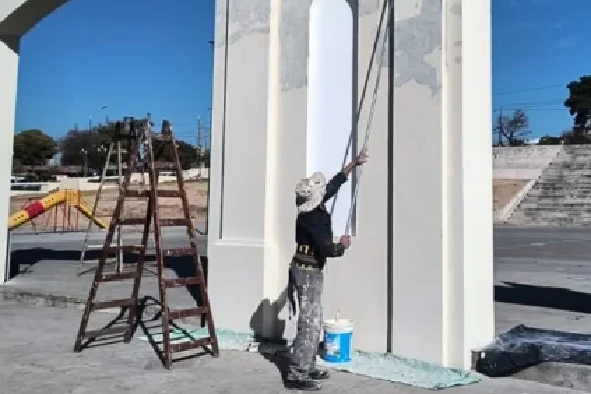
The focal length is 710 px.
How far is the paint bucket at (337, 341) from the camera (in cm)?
627.0
